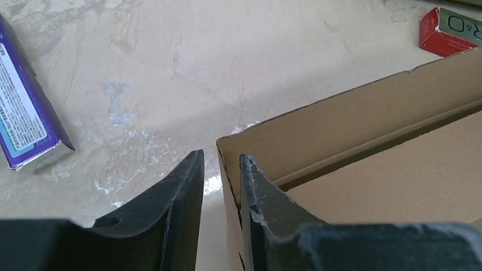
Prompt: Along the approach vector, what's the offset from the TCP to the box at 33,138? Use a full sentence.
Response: Looking down the gripper's axis, the fingertips are behind the box at 33,138 by 4.0 in.

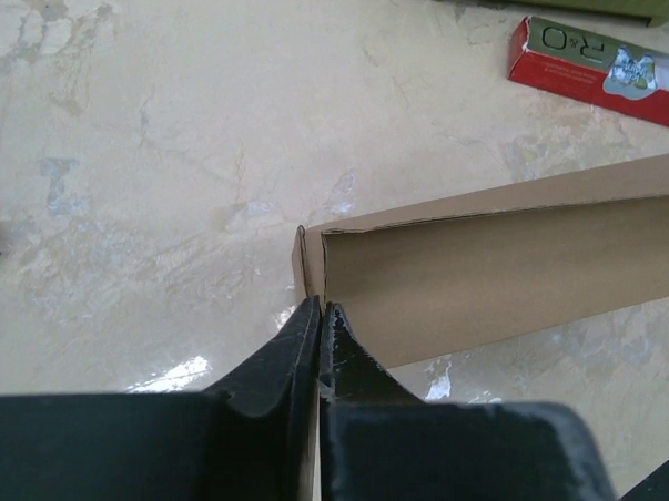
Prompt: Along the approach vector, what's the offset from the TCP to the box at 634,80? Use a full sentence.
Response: Looking down the gripper's axis, the fingertips are behind the box at 634,80 by 11.8 in.

